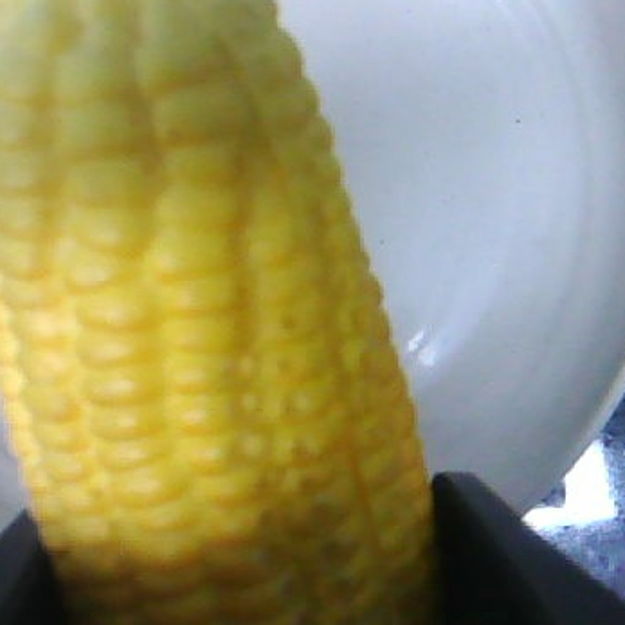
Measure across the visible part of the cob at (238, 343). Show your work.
True size ~ 4.2 cm
Endpoints: (1, 395), (383, 313)
Size in the image = sqrt((383 - 1)**2 + (395 - 313)**2) = 391 px
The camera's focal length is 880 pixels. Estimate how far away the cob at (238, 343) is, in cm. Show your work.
Distance from the camera = focal length * true size / size in the image = 880 * 4.2 / 391 = 9.5 cm
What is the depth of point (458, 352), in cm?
20.7
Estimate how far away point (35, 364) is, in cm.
8.9
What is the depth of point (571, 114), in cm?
19.9
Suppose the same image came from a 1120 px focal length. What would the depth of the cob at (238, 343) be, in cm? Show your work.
Distance from the camera = focal length * true size / size in the image = 1120 * 4.2 / 391 = 12.0 cm
